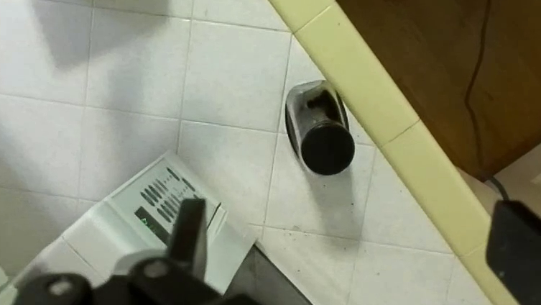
1. Which of point column 348, row 198 and point column 498, row 57 is at the greater distance from the camera?
point column 498, row 57
2. how about point column 375, row 283, is it farther than 0.4 m from the camera
Yes
3. Judging from the image, how far is point column 480, row 61 from point column 375, row 283, in metres? Just the number.
0.97
4. Is point column 248, row 68 in excess of 1 m from the lens?
No
5. What's the camera depth reading for point column 408, row 59, in metres? Just the number.
1.40
